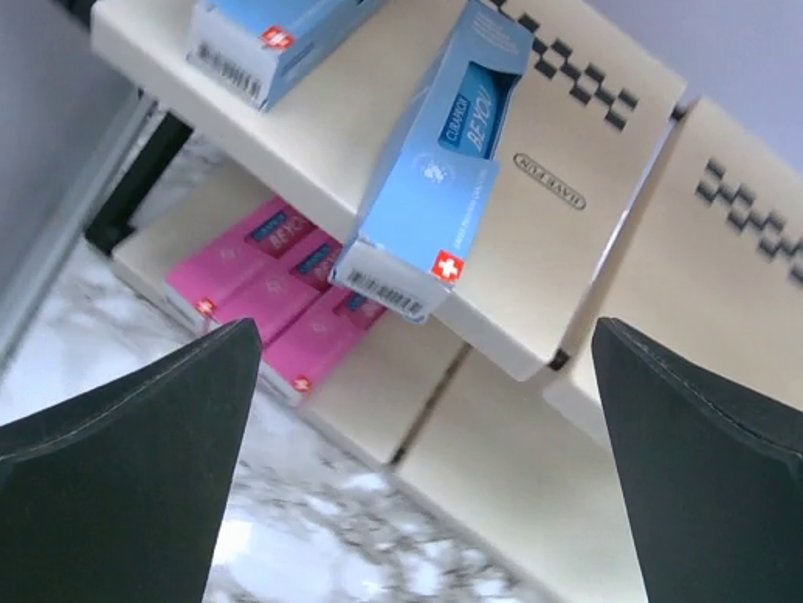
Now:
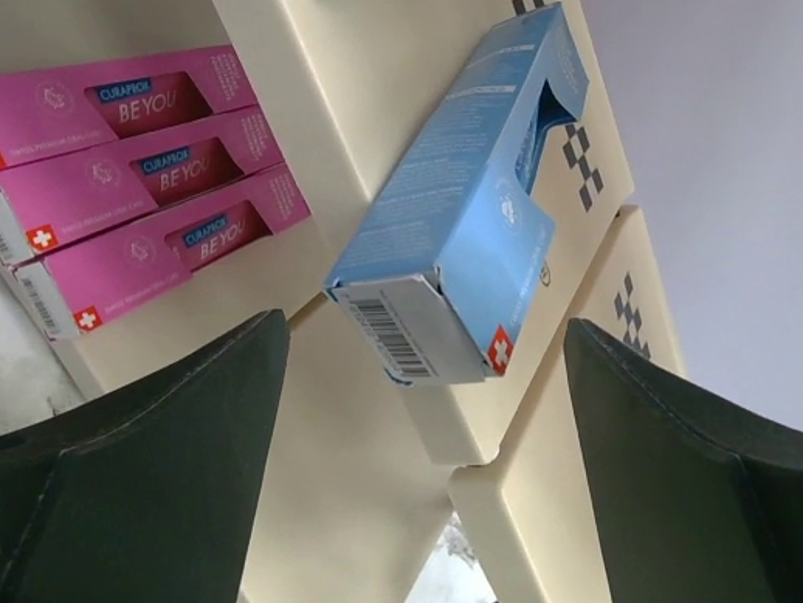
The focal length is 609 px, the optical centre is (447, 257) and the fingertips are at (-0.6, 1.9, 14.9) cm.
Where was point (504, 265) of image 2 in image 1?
[437, 210]
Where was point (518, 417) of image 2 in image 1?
[579, 319]
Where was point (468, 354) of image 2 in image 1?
[422, 278]
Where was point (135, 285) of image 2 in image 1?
[325, 351]
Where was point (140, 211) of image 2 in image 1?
[308, 300]
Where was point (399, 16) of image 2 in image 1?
[347, 87]
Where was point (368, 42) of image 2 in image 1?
[323, 118]
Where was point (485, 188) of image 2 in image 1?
[402, 167]
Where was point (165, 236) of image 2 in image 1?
[332, 310]
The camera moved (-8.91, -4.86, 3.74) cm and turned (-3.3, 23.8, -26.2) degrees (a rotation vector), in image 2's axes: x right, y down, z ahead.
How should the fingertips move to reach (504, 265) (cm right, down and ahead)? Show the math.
In image 1: (437, 210)
Lens distortion: small
With the camera's turn undone = (437, 210) rotated by (3.3, -23.8, 26.2) degrees = (209, 109)
Shift in x = 209 − 504 = -295 px
Pixels from centre = 209 − 447 = -238 px
Depth = (focal length × move right − pixels from centre × move ahead) ÷ shift = (609 × (-8.91) − (-238) × 3.74) ÷ (-295) = (-5426.19 − (-890.12)) ÷ (-295) = -4536.07 ÷ (-295) = 15.4 cm
Right of the camera = (x − centre x) × depth ÷ focal length = (504 − 447) × 15.4 ÷ 609 = 1.4 cm
Down from the camera = (y − centre y) × depth ÷ focal length = (265 − 257) × 15.4 ÷ 609 = 0.2 cm
From the fingertips = (right, down, depth) − fingertips = (1.4, 0.2, 15.4) − (-0.6, 1.9, 14.9) = (2.0, -1.7, 0.5) cm
Between the fingers? no
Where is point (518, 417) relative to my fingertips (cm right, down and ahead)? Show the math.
In image 1: (579, 319)
Lens distortion: small
With the camera's turn undone = (579, 319) rotated by (3.3, -23.8, 26.2) degrees = (298, 279)
Shift in x = 298 − 518 = -220 px
Pixels from centre = 298 − 447 = -149 px
Depth = (focal length × move right − pixels from centre × move ahead) ÷ shift = (609 × (-8.91) − (-149) × 3.74) ÷ (-220) = (-5426.19 − (-557.26)) ÷ (-220) = -4868.93 ÷ (-220) = 22.1 cm
Right of the camera = (x − centre x) × depth ÷ focal length = (518 − 447) × 22.1 ÷ 609 = 2.6 cm
Down from the camera = (y − centre y) × depth ÷ focal length = (417 − 257) × 22.1 ÷ 609 = 5.8 cm
From the fingertips = (right, down, depth) − fingertips = (2.6, 5.8, 22.1) − (-0.6, 1.9, 14.9) = (3.2, 3.9, 7.2) cm
Between the fingers? no
